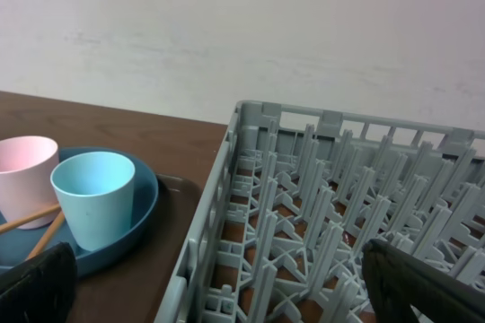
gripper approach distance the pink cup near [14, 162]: 0.212 metres
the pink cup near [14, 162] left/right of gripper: Left
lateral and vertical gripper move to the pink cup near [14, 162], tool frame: 0.217 metres left; 0.062 metres down
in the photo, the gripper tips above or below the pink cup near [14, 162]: Below
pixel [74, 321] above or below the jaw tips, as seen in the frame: Below
